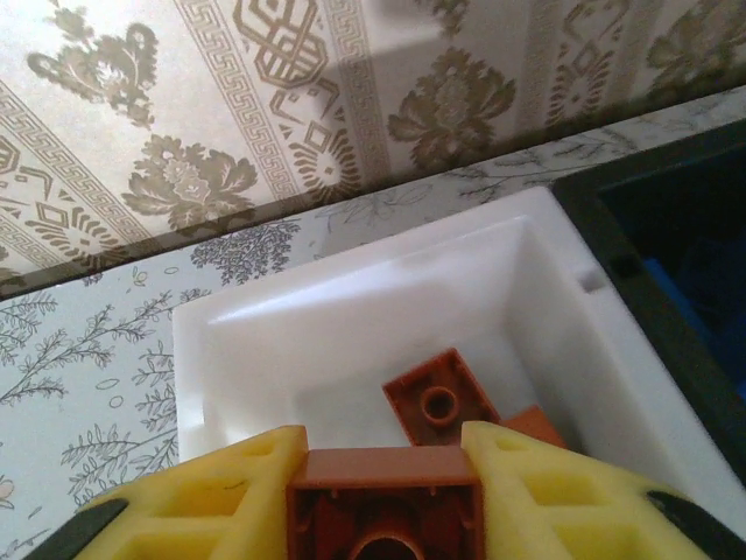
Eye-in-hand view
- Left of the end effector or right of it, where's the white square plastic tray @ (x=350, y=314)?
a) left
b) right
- a
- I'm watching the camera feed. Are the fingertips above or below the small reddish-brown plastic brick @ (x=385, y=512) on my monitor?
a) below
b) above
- b
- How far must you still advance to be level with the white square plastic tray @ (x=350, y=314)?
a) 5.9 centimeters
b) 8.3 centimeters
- a
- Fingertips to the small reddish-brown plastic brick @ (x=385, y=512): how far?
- 1.5 centimeters
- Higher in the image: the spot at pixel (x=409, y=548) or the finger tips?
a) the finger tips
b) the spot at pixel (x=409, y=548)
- a
